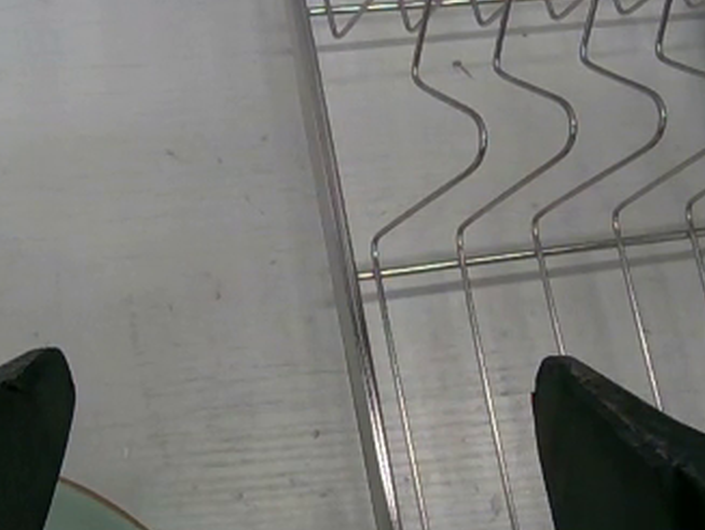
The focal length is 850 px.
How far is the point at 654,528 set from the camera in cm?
9.4

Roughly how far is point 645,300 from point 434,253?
0.282 ft

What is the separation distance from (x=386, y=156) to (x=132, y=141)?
101 millimetres

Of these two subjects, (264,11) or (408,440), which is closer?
(408,440)

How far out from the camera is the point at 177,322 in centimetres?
31.0

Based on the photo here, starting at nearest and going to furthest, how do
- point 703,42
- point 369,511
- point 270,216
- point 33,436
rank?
point 33,436 < point 369,511 < point 270,216 < point 703,42

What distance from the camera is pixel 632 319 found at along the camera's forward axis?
33.3 cm

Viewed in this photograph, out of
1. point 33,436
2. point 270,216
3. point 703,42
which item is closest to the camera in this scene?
point 33,436

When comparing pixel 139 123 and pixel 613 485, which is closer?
pixel 613 485

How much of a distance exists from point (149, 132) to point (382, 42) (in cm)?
10.5

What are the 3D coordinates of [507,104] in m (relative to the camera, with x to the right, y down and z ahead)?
(0.065, -0.067, 0.356)

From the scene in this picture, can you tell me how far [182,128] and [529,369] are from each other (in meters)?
0.16

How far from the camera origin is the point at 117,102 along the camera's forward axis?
334 mm

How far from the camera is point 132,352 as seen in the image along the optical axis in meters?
0.30

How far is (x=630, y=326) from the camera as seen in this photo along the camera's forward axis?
33.2 centimetres

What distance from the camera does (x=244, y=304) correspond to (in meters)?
0.32

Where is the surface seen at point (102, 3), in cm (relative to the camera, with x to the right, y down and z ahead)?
(-10.3, -10.8, 34.8)

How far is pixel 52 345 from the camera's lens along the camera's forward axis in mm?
301

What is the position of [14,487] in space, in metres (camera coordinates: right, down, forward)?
(-0.050, 0.033, 0.123)

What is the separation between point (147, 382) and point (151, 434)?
0.02m

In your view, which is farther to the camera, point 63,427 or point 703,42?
point 703,42

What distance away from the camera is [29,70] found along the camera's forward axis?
1.096ft
